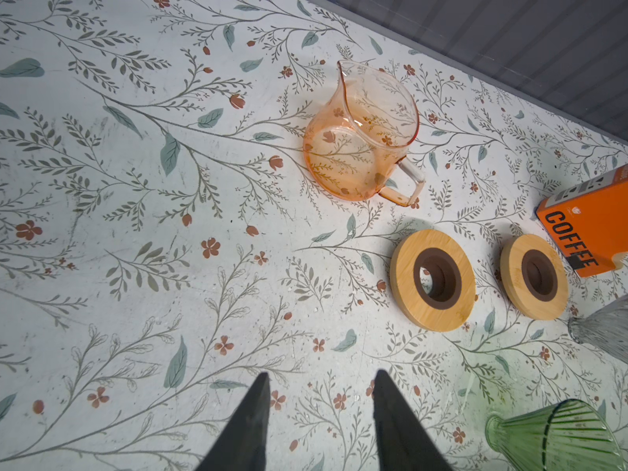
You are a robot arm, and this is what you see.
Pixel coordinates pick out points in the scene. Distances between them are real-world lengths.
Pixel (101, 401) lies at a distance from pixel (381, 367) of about 23 cm.
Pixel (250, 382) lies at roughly 22 cm from the camera.
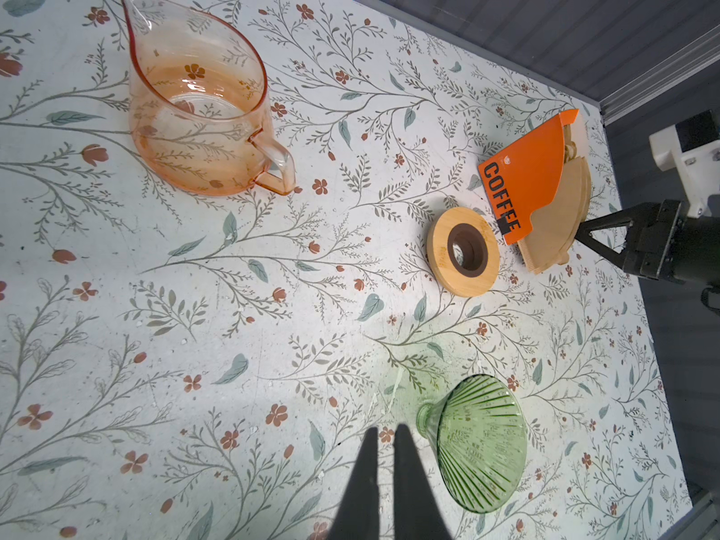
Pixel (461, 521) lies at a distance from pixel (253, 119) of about 39 cm.
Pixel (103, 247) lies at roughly 24 cm from the camera.
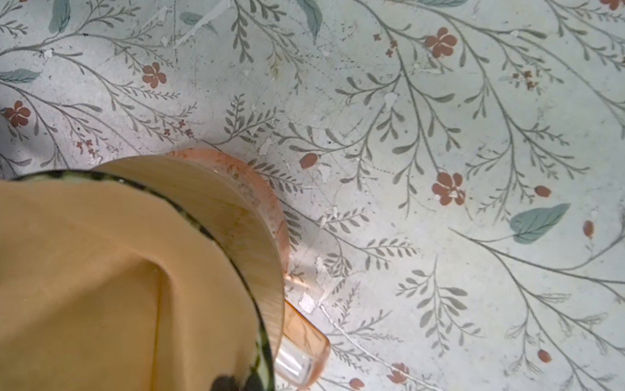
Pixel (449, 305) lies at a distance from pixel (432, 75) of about 12 cm.
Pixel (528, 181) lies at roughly 26 cm from the camera.
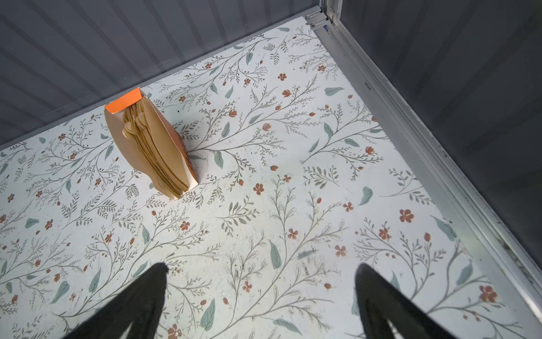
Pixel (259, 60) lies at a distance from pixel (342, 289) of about 40 cm.
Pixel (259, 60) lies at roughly 40 cm from the camera.
